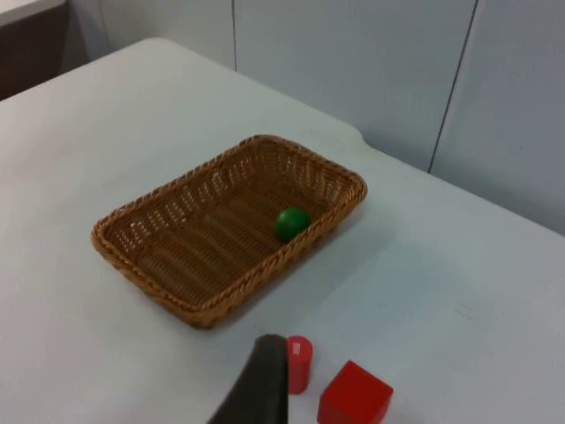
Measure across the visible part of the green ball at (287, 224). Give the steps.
Actual size ≈ 4.2 cm
Edge pixels: (276, 233), (304, 212)
Apparent size = √((304 − 276)² + (233 − 212)²) = 35 px
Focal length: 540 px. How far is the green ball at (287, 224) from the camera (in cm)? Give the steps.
Distance = focal length × actual size ÷ apparent size = 540 × 4.2 ÷ 35 = 64.8 cm
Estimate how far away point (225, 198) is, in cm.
71.5
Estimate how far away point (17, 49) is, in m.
1.277
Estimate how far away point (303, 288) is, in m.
0.622
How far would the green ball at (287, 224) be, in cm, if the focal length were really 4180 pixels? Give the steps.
Distance = focal length × actual size ÷ apparent size = 4180 × 4.2 ÷ 35 = 501.6 cm
